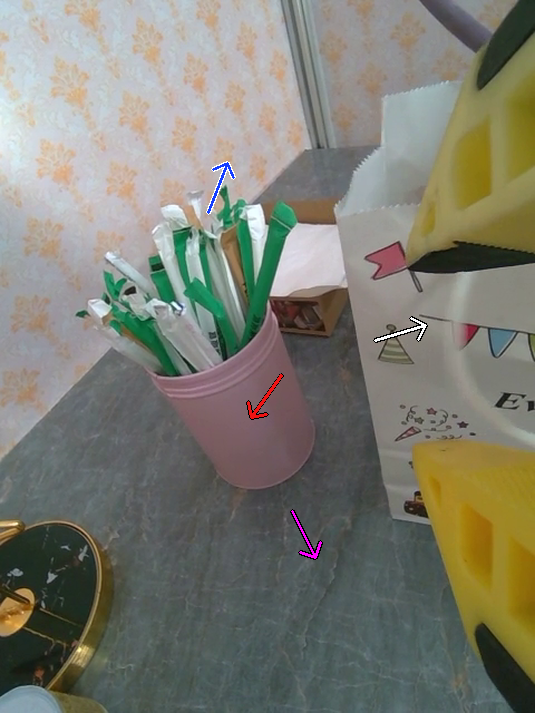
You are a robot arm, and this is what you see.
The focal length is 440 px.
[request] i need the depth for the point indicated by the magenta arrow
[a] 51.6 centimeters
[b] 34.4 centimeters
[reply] b
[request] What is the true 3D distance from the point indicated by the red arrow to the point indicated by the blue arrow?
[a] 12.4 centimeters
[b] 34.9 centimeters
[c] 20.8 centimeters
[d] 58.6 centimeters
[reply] d
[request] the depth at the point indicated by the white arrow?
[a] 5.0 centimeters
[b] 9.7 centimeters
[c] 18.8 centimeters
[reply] c
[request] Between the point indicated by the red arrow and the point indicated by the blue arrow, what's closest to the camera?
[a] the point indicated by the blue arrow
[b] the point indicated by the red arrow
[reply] b
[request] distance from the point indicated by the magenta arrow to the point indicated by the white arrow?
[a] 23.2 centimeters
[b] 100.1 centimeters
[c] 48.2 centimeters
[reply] a
